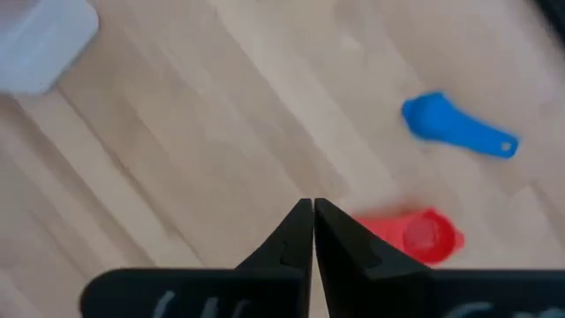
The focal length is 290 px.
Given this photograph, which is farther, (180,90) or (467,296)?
(180,90)

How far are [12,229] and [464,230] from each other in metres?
0.523

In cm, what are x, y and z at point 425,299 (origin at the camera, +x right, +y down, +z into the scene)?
(1.8, 1.8, 3.6)

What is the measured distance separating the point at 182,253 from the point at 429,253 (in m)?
0.279

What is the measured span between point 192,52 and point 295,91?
4.81 inches

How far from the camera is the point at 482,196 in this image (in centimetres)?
34.6

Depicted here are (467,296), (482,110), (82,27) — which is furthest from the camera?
(482,110)

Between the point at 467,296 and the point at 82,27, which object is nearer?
the point at 467,296

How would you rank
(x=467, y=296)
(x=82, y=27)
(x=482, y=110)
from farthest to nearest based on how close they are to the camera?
1. (x=482, y=110)
2. (x=82, y=27)
3. (x=467, y=296)

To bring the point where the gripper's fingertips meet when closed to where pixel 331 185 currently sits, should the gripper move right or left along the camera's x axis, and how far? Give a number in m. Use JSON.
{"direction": "right", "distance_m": 0.045}

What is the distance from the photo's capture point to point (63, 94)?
0.309 meters

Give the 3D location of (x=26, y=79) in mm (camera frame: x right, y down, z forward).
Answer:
(-278, -87, 305)

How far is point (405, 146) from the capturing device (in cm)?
33.6

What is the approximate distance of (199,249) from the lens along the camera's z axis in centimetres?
32.8

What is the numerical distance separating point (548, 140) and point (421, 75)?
0.592 ft

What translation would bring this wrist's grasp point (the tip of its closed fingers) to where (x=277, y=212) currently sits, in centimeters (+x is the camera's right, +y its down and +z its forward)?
(-1.8, 4.1, 22.2)

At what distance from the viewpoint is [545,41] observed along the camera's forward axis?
340 millimetres

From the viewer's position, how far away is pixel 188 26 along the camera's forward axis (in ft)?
1.027

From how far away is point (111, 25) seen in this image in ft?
1.010

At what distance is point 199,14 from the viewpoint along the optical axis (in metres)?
0.313

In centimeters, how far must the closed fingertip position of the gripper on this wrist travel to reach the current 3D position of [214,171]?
23.3

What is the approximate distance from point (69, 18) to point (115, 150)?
14.8cm

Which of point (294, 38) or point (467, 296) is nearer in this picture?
point (467, 296)

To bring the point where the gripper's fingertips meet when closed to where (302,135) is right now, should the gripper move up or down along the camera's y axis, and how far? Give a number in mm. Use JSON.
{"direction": "up", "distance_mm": 47}

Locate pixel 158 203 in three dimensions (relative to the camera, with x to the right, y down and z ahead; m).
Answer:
(-0.142, 0.048, 0.323)

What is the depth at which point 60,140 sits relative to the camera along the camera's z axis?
312 millimetres

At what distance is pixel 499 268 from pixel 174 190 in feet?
1.337
